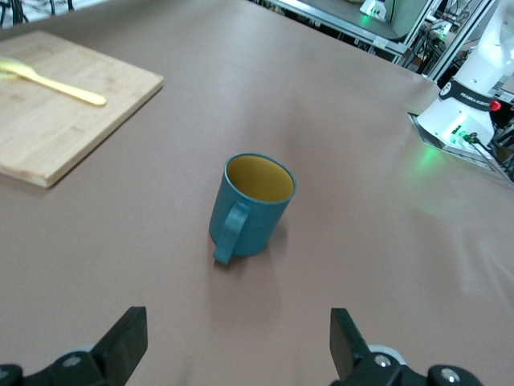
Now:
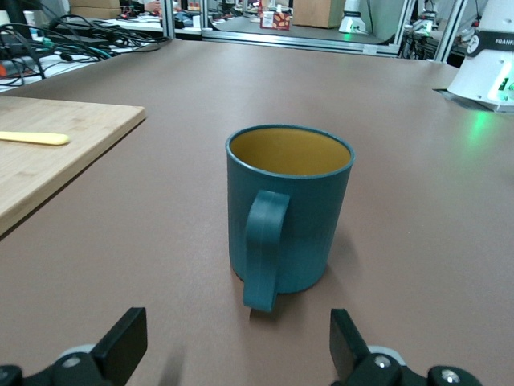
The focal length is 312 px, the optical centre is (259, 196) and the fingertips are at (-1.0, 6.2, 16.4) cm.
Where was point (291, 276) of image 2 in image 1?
[242, 247]
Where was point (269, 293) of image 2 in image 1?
[228, 253]
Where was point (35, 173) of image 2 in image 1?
[84, 129]
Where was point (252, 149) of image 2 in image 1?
[238, 171]
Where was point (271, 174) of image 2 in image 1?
[244, 196]
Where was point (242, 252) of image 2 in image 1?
[219, 230]
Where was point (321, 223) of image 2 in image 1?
[266, 224]
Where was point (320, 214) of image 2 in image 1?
[266, 220]
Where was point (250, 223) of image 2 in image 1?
[228, 220]
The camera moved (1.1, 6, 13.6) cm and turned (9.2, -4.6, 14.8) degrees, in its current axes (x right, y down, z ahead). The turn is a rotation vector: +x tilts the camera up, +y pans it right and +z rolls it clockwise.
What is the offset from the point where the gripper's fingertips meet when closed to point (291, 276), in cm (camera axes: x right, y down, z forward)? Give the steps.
Match in image 1: (242, 247)
Lens distortion: small
Without the rotation = (242, 247) rotated by (-9.2, 4.6, -14.8) degrees = (287, 299)
Shift in y = 299 - 276 = 23 px
Pixels from centre = 299 - 196 = 103 px
Depth = (focal length * move down - pixels from centre * move ahead) / shift = (312 * 6 - 103 * 13.6) / 23 = (1872 - 1400.8) / 23 = 471.2 / 23 = 20.5 cm
Right of the camera = (x - centre x) * depth / focal length = (291 - 259) * 20.5 / 312 = 2.1 cm
Down from the camera = (y - centre y) * depth / focal length = (276 - 196) * 20.5 / 312 = 5.3 cm
Offset = (right, down, depth) - fingertips = (2.1, 5.3, 20.5) - (-1.0, 6.2, 16.4) = (3.1, -0.9, 4.1) cm
Between the fingers? no
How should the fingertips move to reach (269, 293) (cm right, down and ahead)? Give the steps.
Match in image 1: (228, 253)
Lens distortion: small, but the parallax is too slight for a reliable depth
Depth: about 17.4 cm
Right of the camera = (x - centre x) * depth / focal length = (269 - 259) * 17.4 / 312 = 0.6 cm
Down from the camera = (y - centre y) * depth / focal length = (293 - 196) * 17.4 / 312 = 5.4 cm
Offset = (right, down, depth) - fingertips = (0.6, 5.4, 17.4) - (-1.0, 6.2, 16.4) = (1.6, -0.8, 1.0) cm
Between the fingers? maybe
